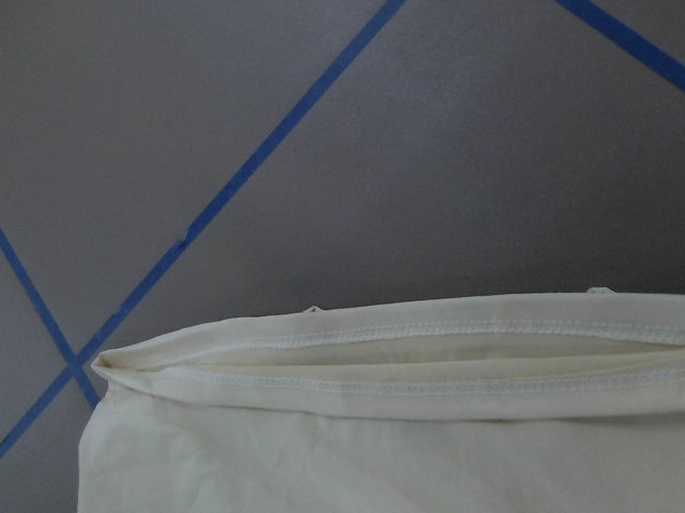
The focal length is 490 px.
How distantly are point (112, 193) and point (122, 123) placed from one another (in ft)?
0.178

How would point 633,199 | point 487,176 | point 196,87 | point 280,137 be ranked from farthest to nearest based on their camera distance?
point 196,87
point 280,137
point 487,176
point 633,199

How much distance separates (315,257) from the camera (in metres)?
0.301

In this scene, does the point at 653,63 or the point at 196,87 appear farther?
the point at 196,87

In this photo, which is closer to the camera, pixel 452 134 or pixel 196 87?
pixel 452 134

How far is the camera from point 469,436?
25.5 cm

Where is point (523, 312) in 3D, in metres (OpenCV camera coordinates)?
(0.088, 0.028, 0.243)

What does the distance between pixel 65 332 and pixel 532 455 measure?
329 mm

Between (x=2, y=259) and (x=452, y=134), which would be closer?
(x=452, y=134)

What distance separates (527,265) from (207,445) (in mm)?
220

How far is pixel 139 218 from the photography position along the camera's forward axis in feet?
1.165

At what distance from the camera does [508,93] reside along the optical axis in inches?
10.61

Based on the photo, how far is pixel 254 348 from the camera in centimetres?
30.2

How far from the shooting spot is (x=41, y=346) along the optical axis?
1.240 feet

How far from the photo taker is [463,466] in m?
0.253

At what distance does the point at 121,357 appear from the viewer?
33.8 cm

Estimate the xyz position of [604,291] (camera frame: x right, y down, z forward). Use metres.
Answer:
(0.125, 0.018, 0.238)

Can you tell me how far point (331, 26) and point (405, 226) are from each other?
0.141 metres

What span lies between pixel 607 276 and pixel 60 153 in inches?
15.76

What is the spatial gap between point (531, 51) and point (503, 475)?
222mm

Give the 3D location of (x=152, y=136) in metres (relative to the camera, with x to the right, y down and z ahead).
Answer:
(-0.139, -0.086, 0.359)

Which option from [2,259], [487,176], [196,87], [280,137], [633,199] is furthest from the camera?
[2,259]

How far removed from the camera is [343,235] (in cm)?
29.6
